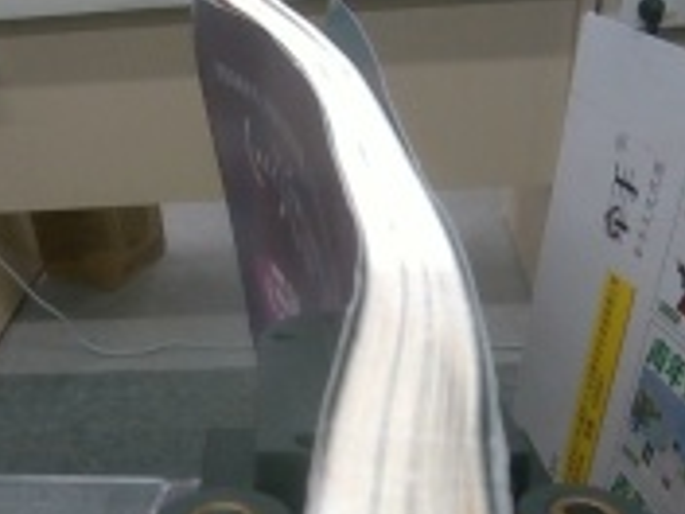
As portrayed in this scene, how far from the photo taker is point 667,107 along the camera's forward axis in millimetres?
160

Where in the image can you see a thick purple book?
(371, 422)

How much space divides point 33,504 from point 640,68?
0.219 meters

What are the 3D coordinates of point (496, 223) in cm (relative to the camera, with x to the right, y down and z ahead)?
(35.9, -7.3, 204.8)

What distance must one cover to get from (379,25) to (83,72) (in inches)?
18.81

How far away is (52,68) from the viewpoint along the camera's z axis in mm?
1361

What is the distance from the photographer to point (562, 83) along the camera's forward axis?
1.408m

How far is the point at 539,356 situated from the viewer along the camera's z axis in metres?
0.214

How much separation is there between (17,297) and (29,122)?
50.1 cm

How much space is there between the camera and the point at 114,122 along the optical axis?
141.2 centimetres

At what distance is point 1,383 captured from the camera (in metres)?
1.568

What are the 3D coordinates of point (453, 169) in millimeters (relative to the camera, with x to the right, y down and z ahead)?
(185, -145, 1474)

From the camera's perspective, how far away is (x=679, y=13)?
134.1 cm

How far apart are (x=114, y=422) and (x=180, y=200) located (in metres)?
0.410

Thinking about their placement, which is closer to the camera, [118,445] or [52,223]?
[118,445]

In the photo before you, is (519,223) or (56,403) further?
(519,223)

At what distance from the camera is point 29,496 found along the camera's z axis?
0.867 ft

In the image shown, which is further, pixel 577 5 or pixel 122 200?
pixel 122 200
